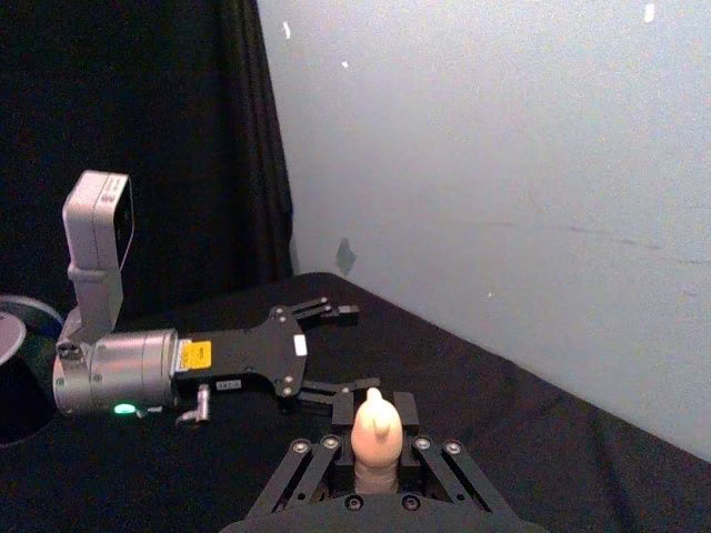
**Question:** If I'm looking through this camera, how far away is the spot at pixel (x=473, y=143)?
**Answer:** 503 mm.

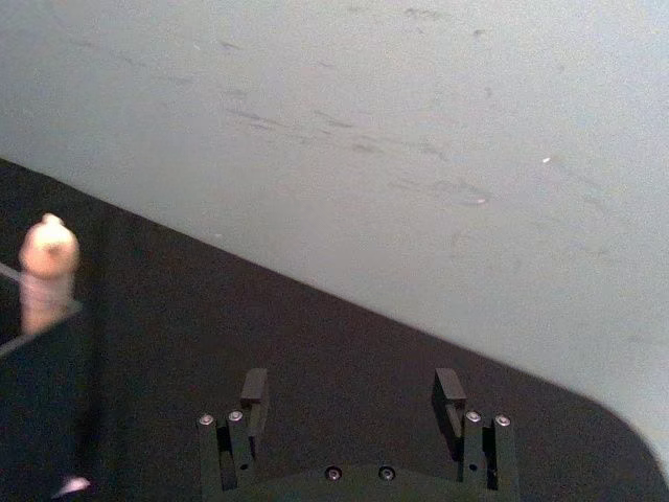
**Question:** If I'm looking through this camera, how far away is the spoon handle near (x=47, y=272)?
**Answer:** 155 mm.

